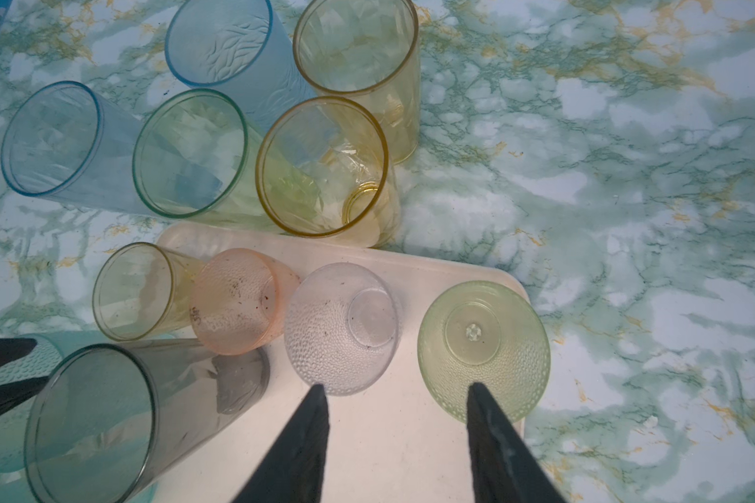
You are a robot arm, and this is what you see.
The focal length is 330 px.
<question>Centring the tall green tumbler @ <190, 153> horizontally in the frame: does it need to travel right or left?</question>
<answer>right</answer>
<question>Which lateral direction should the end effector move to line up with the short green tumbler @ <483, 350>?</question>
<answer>right</answer>
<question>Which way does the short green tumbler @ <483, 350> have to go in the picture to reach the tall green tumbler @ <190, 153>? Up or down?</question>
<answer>up</answer>
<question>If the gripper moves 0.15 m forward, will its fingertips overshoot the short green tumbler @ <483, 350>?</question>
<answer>yes</answer>
